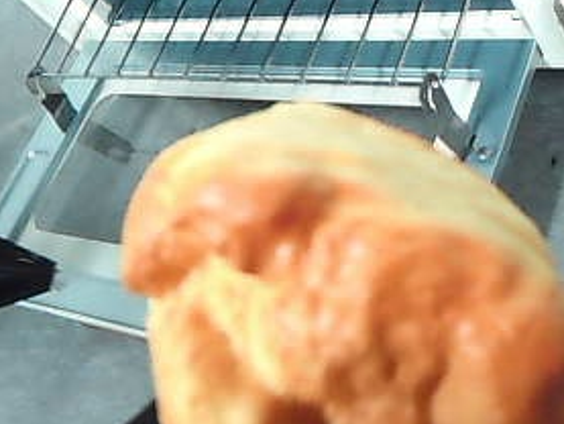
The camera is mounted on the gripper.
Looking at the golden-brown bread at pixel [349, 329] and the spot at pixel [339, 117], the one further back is the spot at pixel [339, 117].
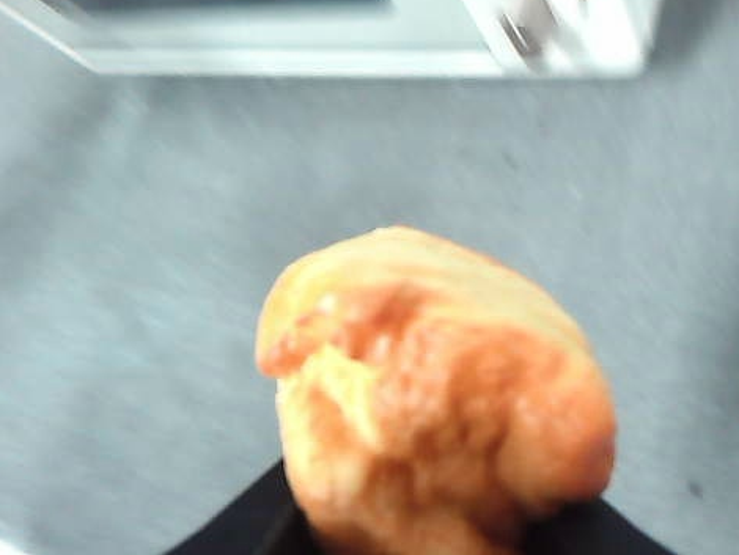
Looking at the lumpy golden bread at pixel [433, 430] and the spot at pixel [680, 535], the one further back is the spot at pixel [680, 535].
